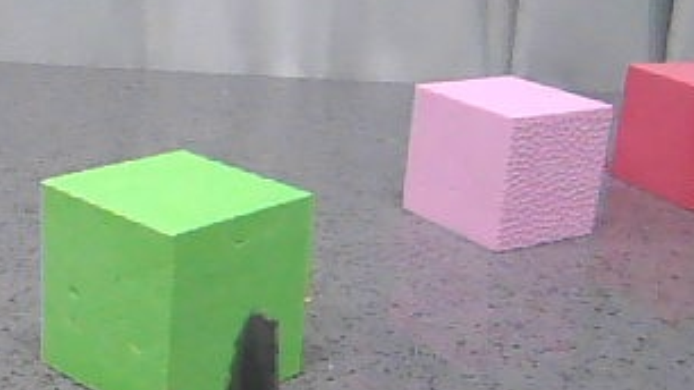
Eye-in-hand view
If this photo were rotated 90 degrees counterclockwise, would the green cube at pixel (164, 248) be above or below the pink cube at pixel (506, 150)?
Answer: below
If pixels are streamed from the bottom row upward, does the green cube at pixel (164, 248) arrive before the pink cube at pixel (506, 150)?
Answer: yes
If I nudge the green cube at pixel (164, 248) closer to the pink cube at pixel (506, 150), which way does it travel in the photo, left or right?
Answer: right
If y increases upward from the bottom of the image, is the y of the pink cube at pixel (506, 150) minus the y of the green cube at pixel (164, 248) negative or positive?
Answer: positive
